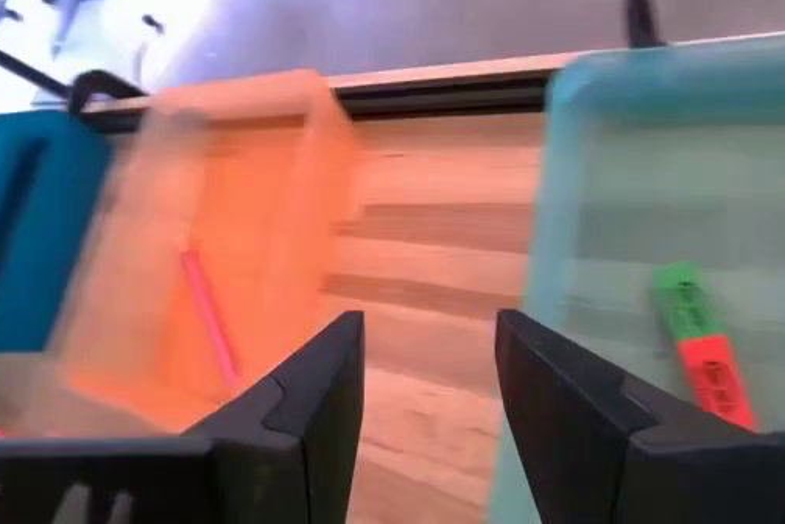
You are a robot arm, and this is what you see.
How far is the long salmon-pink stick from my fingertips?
roughly 14.5 inches

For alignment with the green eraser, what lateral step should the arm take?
5.5 inches right

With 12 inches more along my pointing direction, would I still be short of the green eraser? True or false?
false

